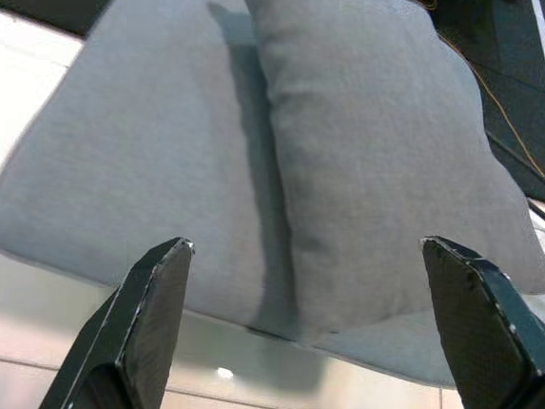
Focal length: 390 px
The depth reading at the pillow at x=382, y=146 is thirty-five centimetres.
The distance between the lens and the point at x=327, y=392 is seventy-seven centimetres.
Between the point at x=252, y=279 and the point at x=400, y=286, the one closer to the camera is the point at x=400, y=286.
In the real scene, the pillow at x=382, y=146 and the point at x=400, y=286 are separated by thirteen centimetres, point to point.
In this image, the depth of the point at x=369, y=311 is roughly thirty-two centimetres.
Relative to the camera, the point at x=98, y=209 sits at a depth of thirty-eight centimetres.
